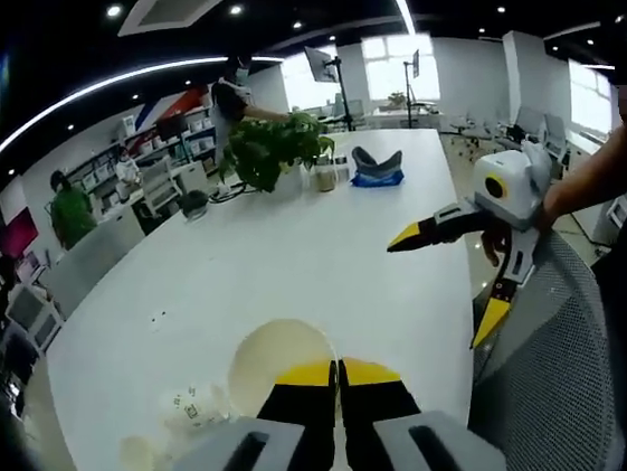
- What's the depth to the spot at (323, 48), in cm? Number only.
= 449.1
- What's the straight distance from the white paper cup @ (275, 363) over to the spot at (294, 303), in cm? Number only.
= 28.1
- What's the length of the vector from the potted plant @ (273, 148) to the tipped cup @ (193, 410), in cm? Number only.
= 69.0
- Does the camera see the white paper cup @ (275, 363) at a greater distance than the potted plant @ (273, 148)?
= no
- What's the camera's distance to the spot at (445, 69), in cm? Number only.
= 361.9
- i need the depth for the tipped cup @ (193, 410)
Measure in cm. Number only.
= 20.7
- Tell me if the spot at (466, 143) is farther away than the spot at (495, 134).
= yes
